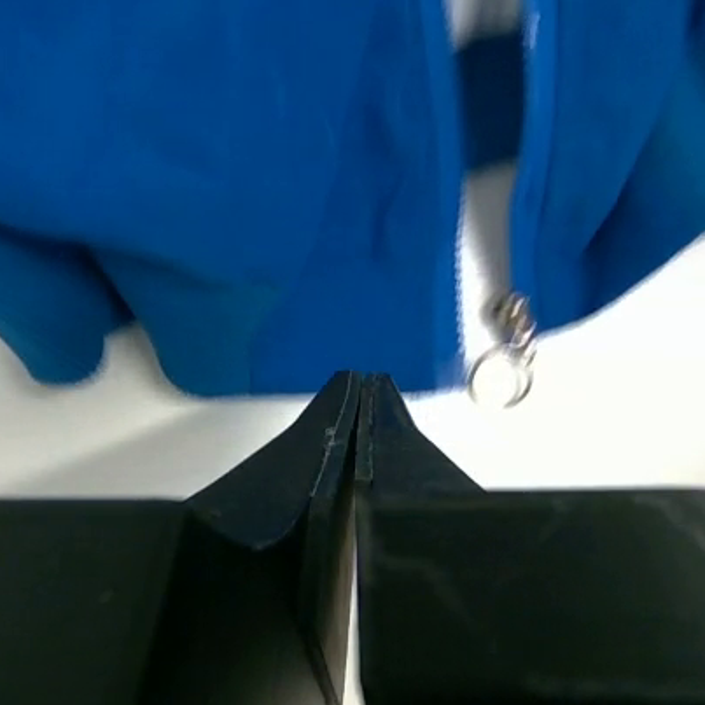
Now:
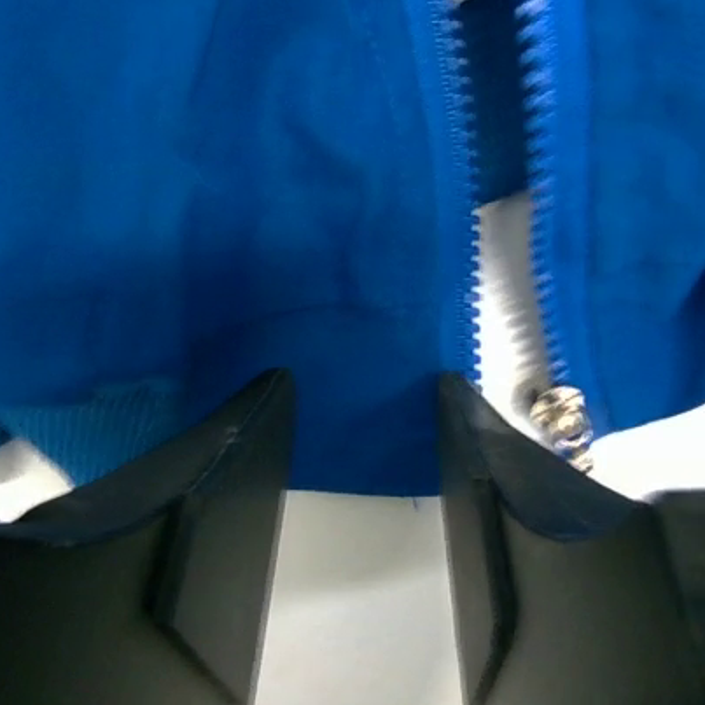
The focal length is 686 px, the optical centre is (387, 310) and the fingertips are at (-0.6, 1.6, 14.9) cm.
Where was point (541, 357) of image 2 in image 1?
[506, 275]
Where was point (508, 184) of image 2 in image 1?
[483, 159]
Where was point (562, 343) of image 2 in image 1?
[525, 262]
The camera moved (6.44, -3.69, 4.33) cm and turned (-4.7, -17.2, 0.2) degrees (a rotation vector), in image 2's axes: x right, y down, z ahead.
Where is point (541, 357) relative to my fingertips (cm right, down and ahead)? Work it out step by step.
In image 1: (506, 275)
Lens distortion: small
With the camera's turn undone = (506, 275) rotated by (4.7, 17.2, -0.2) degrees = (739, 210)
Shift in x = 739 - 541 = 198 px
Pixels from centre = 739 - 387 = 352 px
Depth = (focal length * move right - pixels from centre * move ahead) / shift = (686 * 6.44 - 352 * 4.33) / 198 = (4417.84 - 1524.16) / 198 = 2893.68 / 198 = 14.6 cm
Right of the camera = (x - centre x) * depth / focal length = (541 - 387) * 14.6 / 686 = 3.3 cm
Down from the camera = (y - centre y) * depth / focal length = (357 - 310) * 14.6 / 686 = 1.0 cm
From the fingertips = (right, down, depth) - fingertips = (3.3, 1.0, 14.6) - (-0.6, 1.6, 14.9) = (3.9, -0.6, -0.3) cm
Between the fingers? maybe
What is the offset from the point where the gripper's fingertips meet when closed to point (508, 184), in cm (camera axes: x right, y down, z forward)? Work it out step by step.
In image 1: (483, 159)
Lens distortion: small
With the camera's turn undone = (483, 159) rotated by (4.7, 17.2, -0.2) degrees = (714, 80)
Shift in x = 714 - 508 = 206 px
Pixels from centre = 714 - 387 = 327 px
Depth = (focal length * move right - pixels from centre * move ahead) / shift = (686 * 6.44 - 327 * 4.33) / 206 = (4417.84 - 1415.91) / 206 = 3001.93 / 206 = 14.6 cm
Right of the camera = (x - centre x) * depth / focal length = (508 - 387) * 14.6 / 686 = 2.6 cm
Down from the camera = (y - centre y) * depth / focal length = (184 - 310) * 14.6 / 686 = -2.7 cm
From the fingertips = (right, down, depth) - fingertips = (2.6, -2.7, 14.6) - (-0.6, 1.6, 14.9) = (3.2, -4.3, -0.3) cm
Between the fingers? no
